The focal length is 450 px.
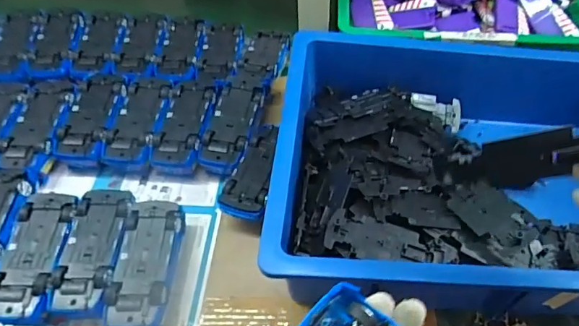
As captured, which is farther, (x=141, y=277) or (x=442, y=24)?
(x=442, y=24)

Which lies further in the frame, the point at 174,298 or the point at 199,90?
the point at 199,90

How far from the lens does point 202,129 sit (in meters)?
0.554

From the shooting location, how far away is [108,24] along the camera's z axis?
2.271ft

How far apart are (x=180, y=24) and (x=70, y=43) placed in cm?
14.2

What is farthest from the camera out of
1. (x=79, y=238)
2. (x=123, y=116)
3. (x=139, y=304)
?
(x=123, y=116)

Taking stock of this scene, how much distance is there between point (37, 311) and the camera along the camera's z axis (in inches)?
17.15

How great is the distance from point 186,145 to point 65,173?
0.151 m

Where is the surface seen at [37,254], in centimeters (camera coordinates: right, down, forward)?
(-23.5, 8.8, 46.4)

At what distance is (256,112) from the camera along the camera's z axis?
56.9cm

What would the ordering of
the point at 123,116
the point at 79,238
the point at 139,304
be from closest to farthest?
the point at 139,304 → the point at 79,238 → the point at 123,116

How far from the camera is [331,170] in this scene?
480mm

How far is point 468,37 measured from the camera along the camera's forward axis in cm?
58.9

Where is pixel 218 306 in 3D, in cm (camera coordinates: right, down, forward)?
(-6.9, 14.4, 45.6)

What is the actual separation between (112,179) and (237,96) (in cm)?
17.6

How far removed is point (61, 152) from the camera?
1.794 ft

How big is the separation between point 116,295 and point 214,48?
1.167ft

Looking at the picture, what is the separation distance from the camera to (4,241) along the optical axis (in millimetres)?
472

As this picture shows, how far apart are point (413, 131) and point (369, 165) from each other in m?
0.075

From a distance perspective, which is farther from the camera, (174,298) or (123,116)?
(123,116)

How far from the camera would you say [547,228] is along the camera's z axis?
464 millimetres

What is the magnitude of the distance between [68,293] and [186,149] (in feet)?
0.618

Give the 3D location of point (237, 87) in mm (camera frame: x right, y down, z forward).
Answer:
(-61, -92, 587)
